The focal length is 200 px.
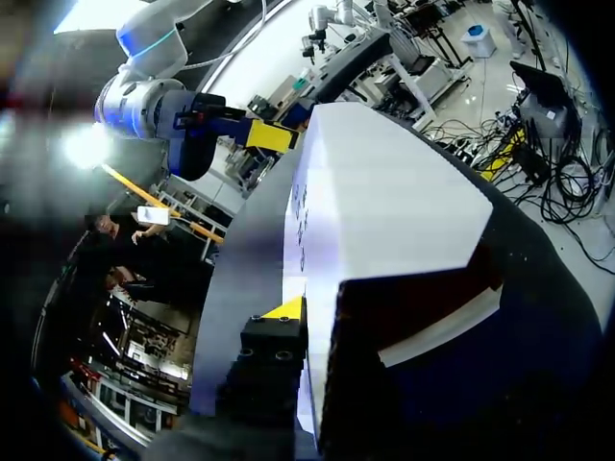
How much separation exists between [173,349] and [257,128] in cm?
462.6

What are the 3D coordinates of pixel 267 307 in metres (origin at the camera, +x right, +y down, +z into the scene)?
(-0.055, 0.108, 0.248)

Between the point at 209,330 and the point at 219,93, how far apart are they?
16.605 ft

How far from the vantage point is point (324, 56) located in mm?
3055

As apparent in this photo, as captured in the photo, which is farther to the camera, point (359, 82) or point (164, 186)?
point (164, 186)

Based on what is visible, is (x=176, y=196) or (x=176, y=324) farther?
(x=176, y=196)

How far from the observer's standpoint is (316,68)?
3328 millimetres

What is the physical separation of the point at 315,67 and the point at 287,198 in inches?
173.74

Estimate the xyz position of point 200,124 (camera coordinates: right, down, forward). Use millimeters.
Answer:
(-113, -105, 170)

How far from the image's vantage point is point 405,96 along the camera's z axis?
1375 mm

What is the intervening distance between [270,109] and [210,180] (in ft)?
6.757

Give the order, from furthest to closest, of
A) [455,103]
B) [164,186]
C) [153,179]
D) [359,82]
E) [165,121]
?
[153,179] → [164,186] → [359,82] → [455,103] → [165,121]

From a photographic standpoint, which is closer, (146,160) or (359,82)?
(359,82)

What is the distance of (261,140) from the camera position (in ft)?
0.552

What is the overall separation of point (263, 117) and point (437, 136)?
3.739 meters

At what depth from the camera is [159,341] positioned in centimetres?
272.1

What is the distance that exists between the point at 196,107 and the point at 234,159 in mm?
4754

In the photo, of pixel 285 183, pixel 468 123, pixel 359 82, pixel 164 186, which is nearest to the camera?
pixel 285 183

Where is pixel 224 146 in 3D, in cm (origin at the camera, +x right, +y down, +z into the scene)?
(-215.7, -202.2, 457.9)

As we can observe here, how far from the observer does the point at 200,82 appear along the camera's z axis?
127.20 inches

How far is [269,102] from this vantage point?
12.666 feet

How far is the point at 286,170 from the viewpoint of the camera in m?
0.511

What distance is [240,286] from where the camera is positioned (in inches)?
14.40
